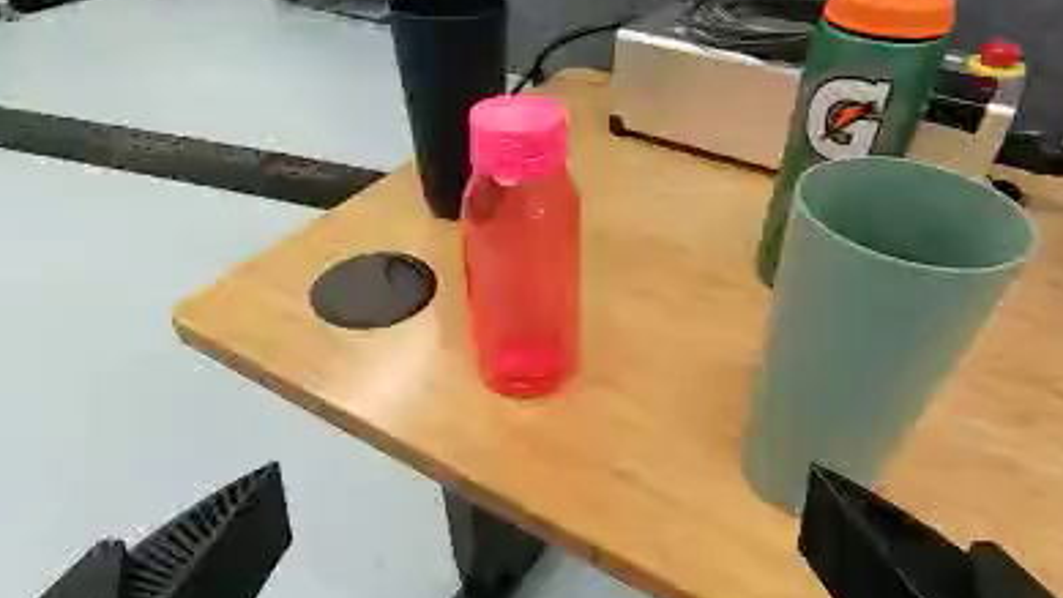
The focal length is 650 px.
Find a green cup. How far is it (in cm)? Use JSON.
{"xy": [853, 279], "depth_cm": 24.1}
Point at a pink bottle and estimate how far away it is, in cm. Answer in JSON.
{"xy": [517, 208], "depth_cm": 32.2}
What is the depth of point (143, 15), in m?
3.269
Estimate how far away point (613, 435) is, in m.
0.378
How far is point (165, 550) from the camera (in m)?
0.139
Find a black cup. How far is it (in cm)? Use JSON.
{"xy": [452, 31], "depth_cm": 44.6}
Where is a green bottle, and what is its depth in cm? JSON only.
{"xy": [884, 31], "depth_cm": 35.6}
